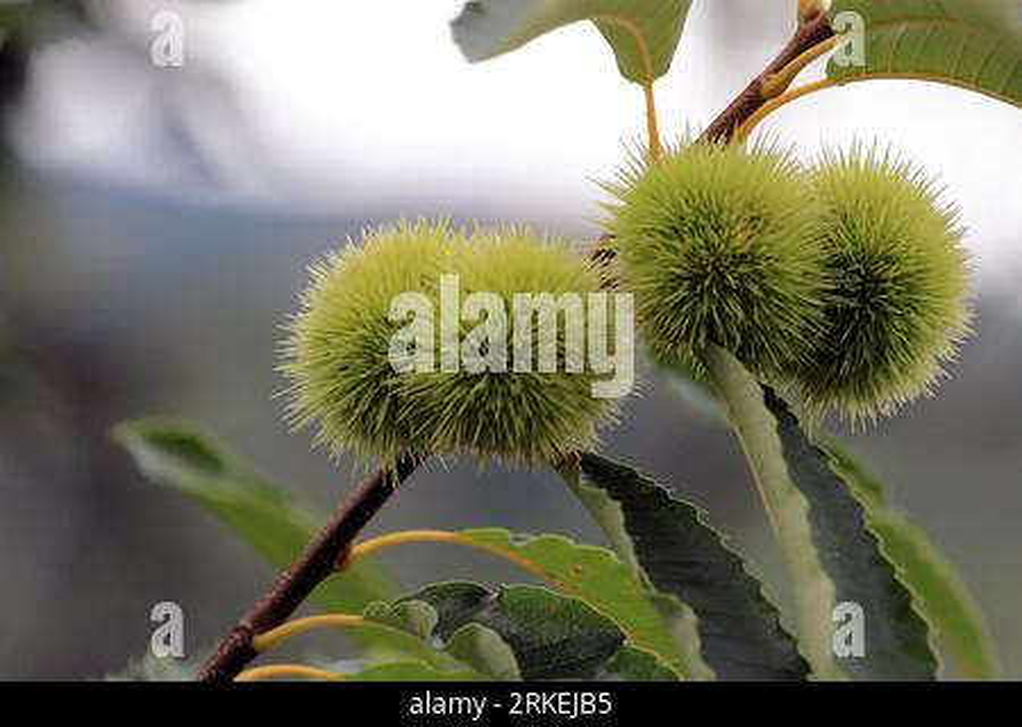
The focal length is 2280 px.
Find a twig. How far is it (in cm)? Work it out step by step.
Location: (307, 571)
Endpoints: (207, 680), (407, 457)
Span in pixels = √((407 - 207)² + (680 - 457)²) = 300 px
True span ≈ 8.7 cm
Distance = focal length · true span / span in pixels = 2280 · 8.7 / 300 = 66.1 cm
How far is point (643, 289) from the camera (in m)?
0.637
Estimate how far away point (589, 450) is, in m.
0.645
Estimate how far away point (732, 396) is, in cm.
60.9
